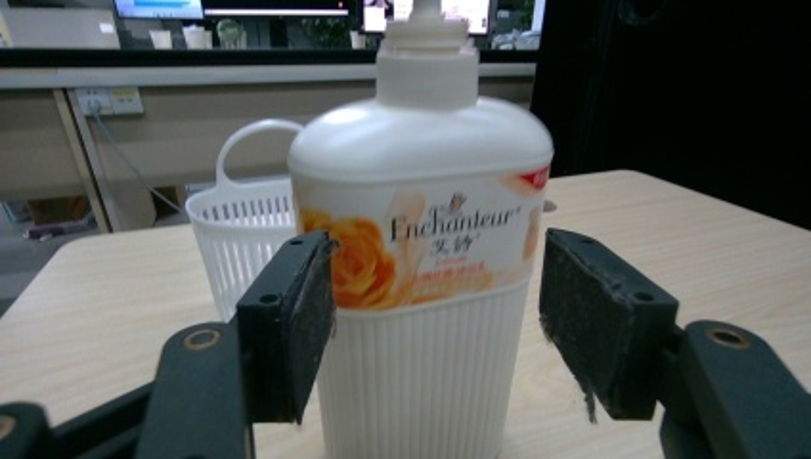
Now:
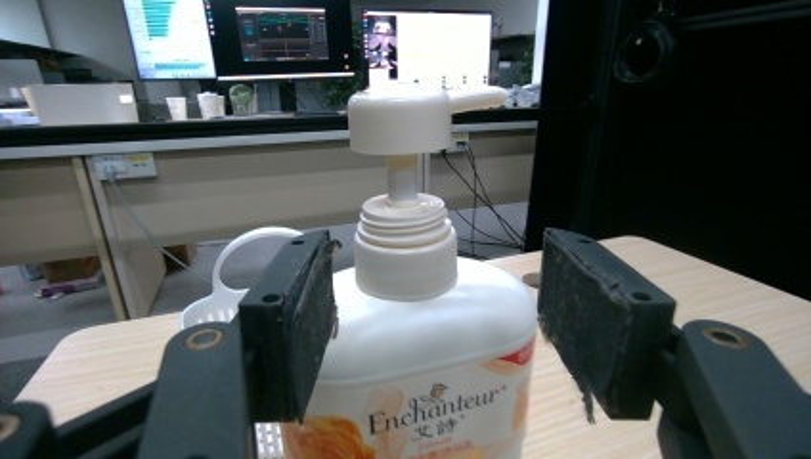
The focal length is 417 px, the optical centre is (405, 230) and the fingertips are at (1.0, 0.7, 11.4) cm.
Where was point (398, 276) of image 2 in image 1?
[419, 82]
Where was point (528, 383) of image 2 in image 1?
[540, 214]
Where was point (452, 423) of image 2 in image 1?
[468, 241]
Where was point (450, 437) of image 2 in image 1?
[466, 255]
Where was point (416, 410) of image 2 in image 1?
[435, 220]
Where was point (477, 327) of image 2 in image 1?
[497, 140]
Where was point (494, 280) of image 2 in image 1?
[511, 108]
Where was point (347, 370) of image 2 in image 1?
[370, 168]
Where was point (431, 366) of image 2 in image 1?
[452, 172]
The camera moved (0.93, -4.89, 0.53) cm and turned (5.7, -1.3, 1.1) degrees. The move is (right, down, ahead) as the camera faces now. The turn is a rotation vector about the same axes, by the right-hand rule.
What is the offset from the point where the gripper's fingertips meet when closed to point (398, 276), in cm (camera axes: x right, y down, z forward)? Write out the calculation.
Same point in image 1: (419, 82)
Lens distortion: small
Corrected for the turn = (419, 82) rotated by (-5.7, 1.3, -1.1) degrees = (426, 127)
Shift in y = 127 - 276 = -149 px
Pixels from centre = 127 - 230 = -103 px
Depth = (focal length * move down - pixels from centre * move ahead) / shift = (417 * (-4.89) - (-103) * 0.53) / (-149) = (-2039.13 - (-54.59)) / (-149) = -1984.54 / (-149) = 13.3 cm
Right of the camera = (x - centre x) * depth / focal length = (398 - 405) * 13.3 / 417 = -0.2 cm
Down from the camera = (y - centre y) * depth / focal length = (276 - 230) * 13.3 / 417 = 1.5 cm
Offset = (right, down, depth) - fingertips = (-0.2, 1.5, 13.3) - (1.0, 0.7, 11.4) = (-1.2, 0.8, 1.9) cm
Between the fingers? no
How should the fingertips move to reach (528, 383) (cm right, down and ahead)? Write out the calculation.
Same point in image 1: (540, 214)
Lens distortion: small
Corrected for the turn = (540, 214) rotated by (-5.7, 1.3, -1.1) degrees = (551, 253)
Shift in y = 253 - 383 = -130 px
Pixels from centre = 253 - 230 = 23 px
Depth = (focal length * move down - pixels from centre * move ahead) / shift = (417 * (-4.89) - 23 * 0.53) / (-130) = (-2039.13 - 12.19) / (-130) = -2051.32 / (-130) = 15.8 cm
Right of the camera = (x - centre x) * depth / focal length = (528 - 405) * 15.8 / 417 = 4.7 cm
Down from the camera = (y - centre y) * depth / focal length = (383 - 230) * 15.8 / 417 = 5.8 cm
Offset = (right, down, depth) - fingertips = (4.7, 5.8, 15.8) - (1.0, 0.7, 11.4) = (3.7, 5.1, 4.4) cm
Between the fingers? no
